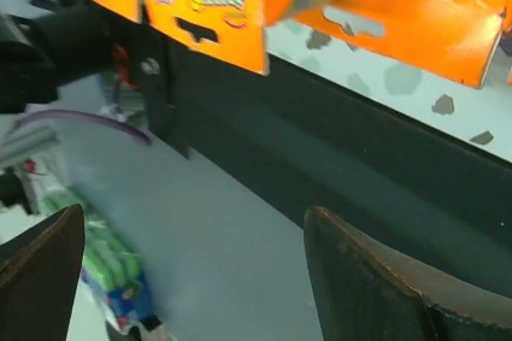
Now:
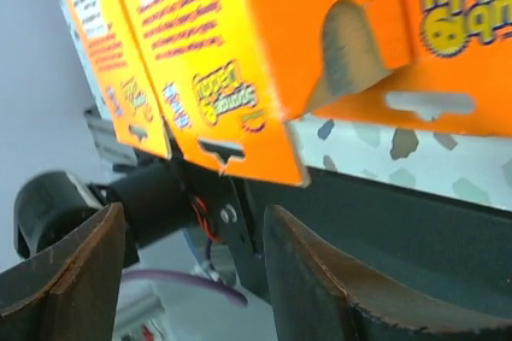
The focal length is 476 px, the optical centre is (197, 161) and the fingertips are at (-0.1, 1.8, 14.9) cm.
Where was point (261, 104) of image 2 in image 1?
[248, 11]
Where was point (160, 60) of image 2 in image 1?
out of view
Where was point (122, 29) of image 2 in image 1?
out of view
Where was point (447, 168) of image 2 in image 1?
[346, 63]
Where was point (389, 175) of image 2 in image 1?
[302, 60]
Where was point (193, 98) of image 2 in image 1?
out of view
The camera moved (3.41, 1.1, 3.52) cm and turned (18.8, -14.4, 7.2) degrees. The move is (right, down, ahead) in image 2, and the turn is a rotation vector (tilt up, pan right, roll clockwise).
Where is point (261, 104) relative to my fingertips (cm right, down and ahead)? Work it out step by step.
Match in image 1: (248, 11)
Lens distortion: small
Without the rotation = (248, 11) rotated by (-18.8, 14.4, -7.2) degrees = (360, 156)
Parallax in x = 360 − 261 = 99 px
Pixels from centre = 360 − 197 = 163 px
Depth = (focal length × move right − pixels from centre × move ahead) ÷ parallax = (476 × 3.41 − 163 × 3.52) ÷ 99 = (1623.16 − 573.76) ÷ 99 = 1049.4 ÷ 99 = 10.6 cm
Right of the camera = (x − centre x) × depth ÷ focal length = (261 − 197) × 10.6 ÷ 476 = 1.4 cm
Down from the camera = (y − centre y) × depth ÷ focal length = (104 − 161) × 10.6 ÷ 476 = -1.3 cm
From the fingertips = (right, down, depth) − fingertips = (1.4, -1.3, 10.6) − (-0.1, 1.8, 14.9) = (1.5, -3.1, -4.3) cm
Is that point where the fingertips would close? no
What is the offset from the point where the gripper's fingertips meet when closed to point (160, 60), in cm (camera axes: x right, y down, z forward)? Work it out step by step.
Match in image 1: out of view, so can't triangulate
Estimated depth ≈ 14.6 cm
Right of the camera = (x − centre x) × depth ÷ focal length = (160 − 197) × 14.6 ÷ 476 = -1.1 cm
Down from the camera = (y − centre y) × depth ÷ focal length = (60 − 161) × 14.6 ÷ 476 = -3.1 cm
From the fingertips = (right, down, depth) − fingertips = (-1.1, -3.1, 14.6) − (-0.1, 1.8, 14.9) = (-1.0, -4.9, -0.3) cm
Is that point where the fingertips would close? no
